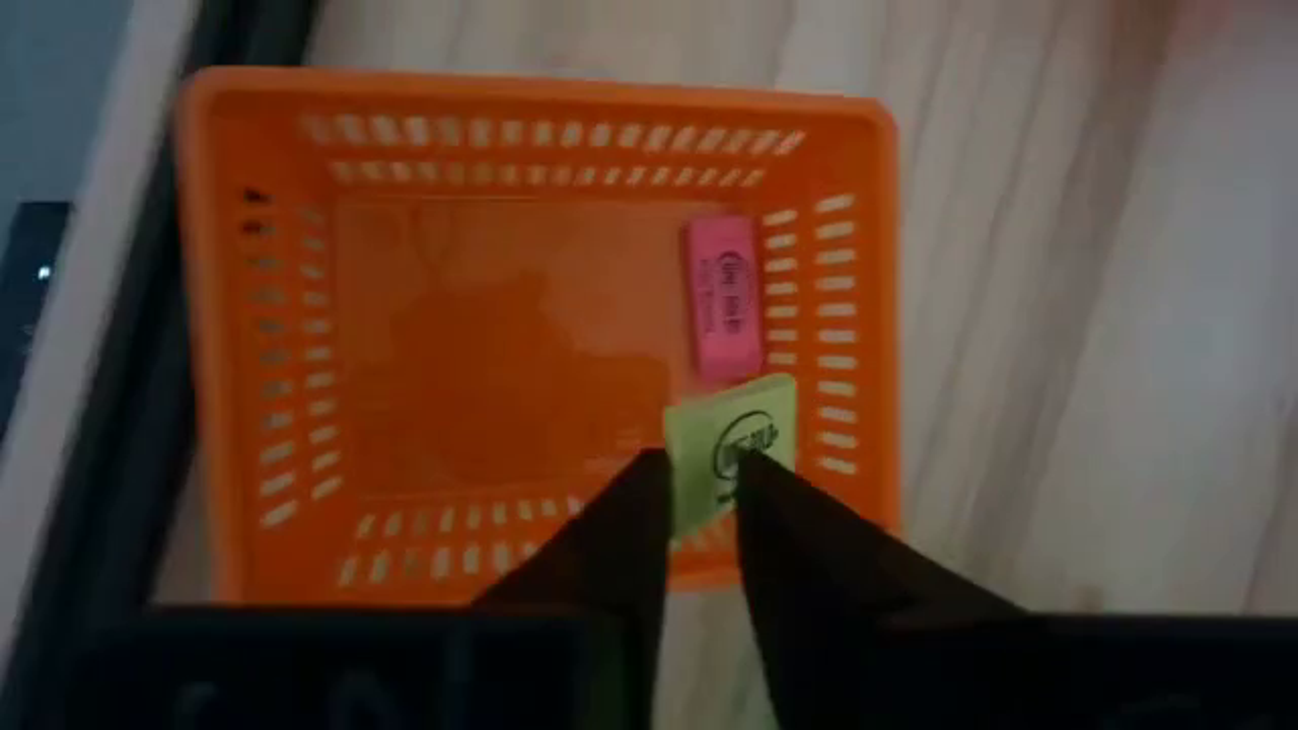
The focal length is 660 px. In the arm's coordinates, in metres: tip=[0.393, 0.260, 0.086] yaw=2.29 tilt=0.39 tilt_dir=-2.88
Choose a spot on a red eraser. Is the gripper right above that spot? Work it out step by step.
Red eraser: at (718, 234)
Going straight down, the gripper lands at: (714, 485)
Offset right in the image ≈ 0.024 m
Offset up in the image ≈ 0.060 m
Image right, in the arm's axes = (cos(yaw), sin(yaw)) = (cos(2.29), sin(2.29)) = (-0.659, 0.752)
Image up, in the arm's axes = (-sin(yaw), cos(yaw)) = (-0.752, -0.659)
Move = offset right × image right + offset up × image up = 0.024 × (-0.659, 0.752) + 0.060 × (-0.752, -0.659) = (-0.061, -0.021) m
New position = tip + move = (0.393, 0.260) + (-0.061, -0.021) = (0.332, 0.239) m
Distance to move = √((-0.061)² + (-0.021)²) = 0.065 m
Lined up (within 0.02 m)? 0.065 ≥ 0.02, so no
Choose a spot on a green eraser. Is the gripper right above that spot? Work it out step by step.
Green eraser: at (741, 418)
Going straight down, the gripper lands at: (714, 485)
Offset right in the image ≈ 0.006 m
Offset up in the image ≈ 0.010 m
Image right, in the arm's axes = (cos(yaw), sin(yaw)) = (cos(2.29), sin(2.29)) = (-0.659, 0.752)
Image up, in the arm's axes = (-sin(yaw), cos(yaw)) = (-0.752, -0.659)
Move = offset right × image right + offset up × image up = 0.006 × (-0.659, 0.752) + 0.010 × (-0.752, -0.659) = (-0.011, -0.002) m
New position = tip + move = (0.393, 0.260) + (-0.011, -0.002) = (0.382, 0.258) m
Distance to move = √((-0.011)² + (-0.002)²) = 0.011 m
Lined up (within 0.02 m)? 0.011 < 0.02, so yes
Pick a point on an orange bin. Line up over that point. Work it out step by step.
Orange bin: at (435, 215)
Going straight down, the gripper lands at: (714, 485)
Offset right in the image ≈ -0.057 m
Offset up in the image ≈ 0.061 m
Image right, in the arm's axes = (cos(yaw), sin(yaw)) = (cos(2.29), sin(2.29)) = (-0.659, 0.752)
Image up, in the arm's axes = (-sin(yaw), cos(yaw)) = (-0.752, -0.659)
Move = offset right × image right + offset up × image up = -0.057 × (-0.659, 0.752) + 0.061 × (-0.752, -0.659) = (-0.008, -0.083) m
New position = tip + move = (0.393, 0.260) + (-0.008, -0.083) = (0.385, 0.177) m
Distance to move = √((-0.008)² + (-0.083)²) = 0.083 m
Lined up before moving (within 0.02 m)? 0.083 ≥ 0.02, so no
